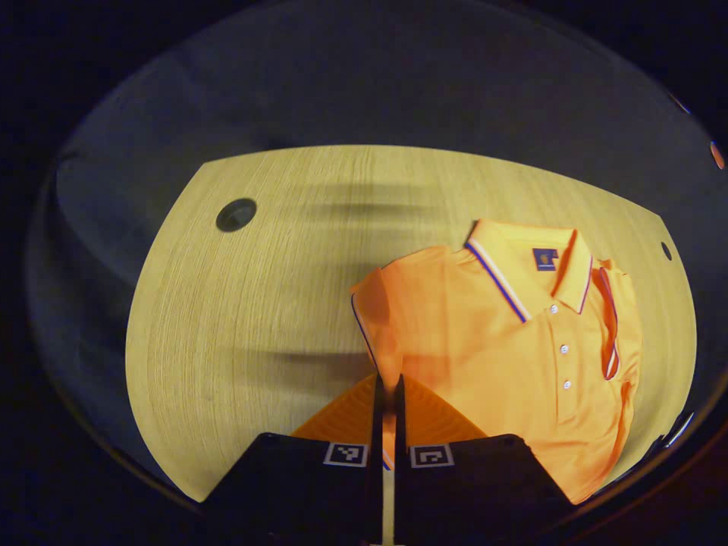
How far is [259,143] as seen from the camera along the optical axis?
0.306 meters

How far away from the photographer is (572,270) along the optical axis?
0.642 ft

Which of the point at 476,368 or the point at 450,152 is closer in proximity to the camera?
the point at 476,368

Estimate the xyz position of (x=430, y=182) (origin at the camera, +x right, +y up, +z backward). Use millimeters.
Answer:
(80, 128, -273)

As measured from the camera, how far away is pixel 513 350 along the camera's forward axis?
0.173 m

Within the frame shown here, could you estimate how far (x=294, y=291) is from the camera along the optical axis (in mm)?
214

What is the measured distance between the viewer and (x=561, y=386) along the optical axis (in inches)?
5.90

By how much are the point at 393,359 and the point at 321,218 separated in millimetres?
178

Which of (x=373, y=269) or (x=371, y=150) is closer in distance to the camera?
(x=373, y=269)

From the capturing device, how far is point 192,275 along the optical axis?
0.740ft

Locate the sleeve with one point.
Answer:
[370,318]

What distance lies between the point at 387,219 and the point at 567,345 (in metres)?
0.243

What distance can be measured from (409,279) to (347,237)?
7.8 centimetres

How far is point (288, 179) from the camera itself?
0.285m

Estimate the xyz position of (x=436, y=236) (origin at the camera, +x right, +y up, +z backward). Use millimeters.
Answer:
(73, 43, -237)

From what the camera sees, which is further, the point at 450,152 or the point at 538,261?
the point at 450,152

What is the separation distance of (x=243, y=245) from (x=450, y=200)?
0.788ft

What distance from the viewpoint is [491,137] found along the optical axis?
0.259m
